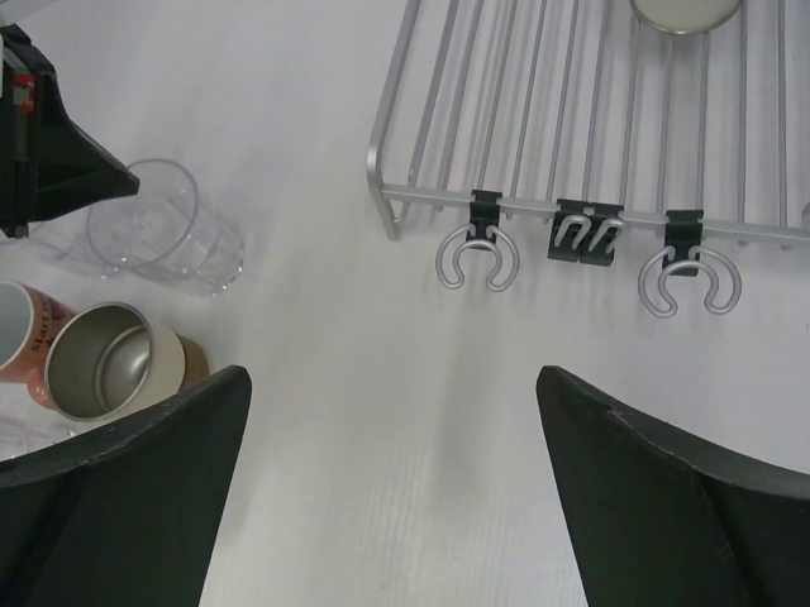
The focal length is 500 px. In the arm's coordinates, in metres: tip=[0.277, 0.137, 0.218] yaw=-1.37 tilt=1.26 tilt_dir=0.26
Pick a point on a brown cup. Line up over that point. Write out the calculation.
Brown cup: at (32, 316)
Where the gripper would land: (452, 446)
Gap right in the picture ~ -0.269 m
Gap up in the picture ~ 0.078 m
Picture right, in the arm's axes = (cos(yaw), sin(yaw)) = (cos(-1.37), sin(-1.37)) = (0.199, -0.980)
Picture up, in the arm's axes = (-sin(yaw), cos(yaw)) = (0.980, 0.199)
Move = gap right * picture right + gap up * picture up = -0.269 * (0.199, -0.980) + 0.078 * (0.980, 0.199) = (0.023, 0.279) m
New position = tip + move = (0.277, 0.137) + (0.023, 0.279) = (0.300, 0.416) m
Distance to move = sqrt(0.023**2 + 0.279**2) = 0.280 m
Lined up before moving (within 0.02 m)? 0.280 >= 0.02, so no
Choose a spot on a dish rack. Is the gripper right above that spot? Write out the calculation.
Dish rack: at (598, 125)
Where the gripper would land: (452, 446)
Gap right in the picture ~ 0.125 m
Gap up in the picture ~ 0.244 m
Picture right, in the arm's axes = (cos(yaw), sin(yaw)) = (cos(-1.37), sin(-1.37)) = (0.199, -0.980)
Picture up, in the arm's axes = (-sin(yaw), cos(yaw)) = (0.980, 0.199)
Move = gap right * picture right + gap up * picture up = 0.125 * (0.199, -0.980) + 0.244 * (0.980, 0.199) = (0.264, -0.074) m
New position = tip + move = (0.277, 0.137) + (0.264, -0.074) = (0.541, 0.063) m
Distance to move = sqrt(0.264**2 + (-0.074)**2) = 0.274 m
Lined up (within 0.02 m)? 0.274 >= 0.02, so no
